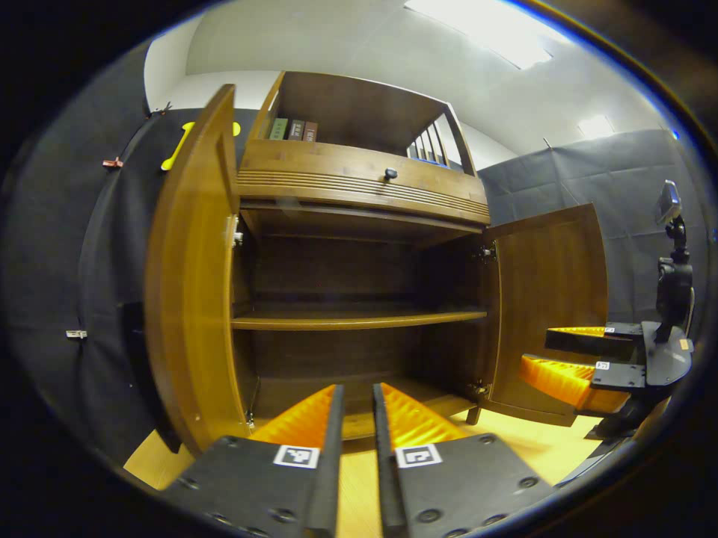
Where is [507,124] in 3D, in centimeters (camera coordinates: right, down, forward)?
(141.3, -155.8, 153.6)

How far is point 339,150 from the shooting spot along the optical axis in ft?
1.41

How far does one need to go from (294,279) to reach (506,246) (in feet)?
2.02

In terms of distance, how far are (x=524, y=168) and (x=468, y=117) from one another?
0.99 metres

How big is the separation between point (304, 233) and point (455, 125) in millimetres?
648

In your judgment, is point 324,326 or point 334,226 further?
point 334,226

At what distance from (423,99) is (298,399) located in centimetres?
116.7

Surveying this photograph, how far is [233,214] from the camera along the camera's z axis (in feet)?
1.03

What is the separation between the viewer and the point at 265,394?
58.3 centimetres

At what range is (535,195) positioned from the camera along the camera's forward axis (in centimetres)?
102.8

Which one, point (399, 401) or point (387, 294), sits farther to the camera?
point (387, 294)

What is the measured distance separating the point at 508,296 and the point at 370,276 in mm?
473

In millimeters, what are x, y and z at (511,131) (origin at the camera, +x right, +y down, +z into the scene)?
(1513, -1538, 1623)

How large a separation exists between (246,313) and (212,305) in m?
0.30

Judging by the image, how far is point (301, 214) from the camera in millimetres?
452

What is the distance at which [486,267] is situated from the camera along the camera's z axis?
20.42 inches

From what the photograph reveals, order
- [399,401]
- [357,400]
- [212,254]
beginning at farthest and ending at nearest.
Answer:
[357,400], [212,254], [399,401]

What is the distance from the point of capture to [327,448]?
0.213 ft

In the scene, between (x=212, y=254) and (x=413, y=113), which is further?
(x=413, y=113)

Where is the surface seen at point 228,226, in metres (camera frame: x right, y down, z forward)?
(-0.183, -0.068, 0.296)

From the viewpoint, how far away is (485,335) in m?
0.50

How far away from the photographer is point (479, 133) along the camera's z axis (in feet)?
5.57

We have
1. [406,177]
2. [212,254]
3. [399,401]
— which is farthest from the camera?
[406,177]
